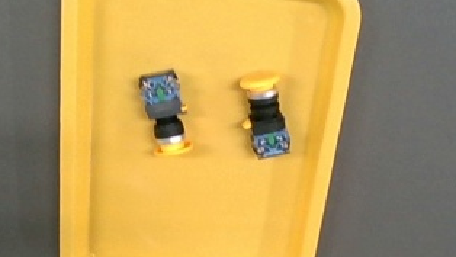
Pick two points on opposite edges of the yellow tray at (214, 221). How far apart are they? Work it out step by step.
True size ≈ 26.6 cm
Edge pixels: (61, 115), (335, 146)
Size in the image = sqrt((335 - 61)^2 + (146 - 115)^2) = 276 px
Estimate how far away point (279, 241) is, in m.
0.619
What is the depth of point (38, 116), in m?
0.558
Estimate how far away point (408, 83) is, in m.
0.558
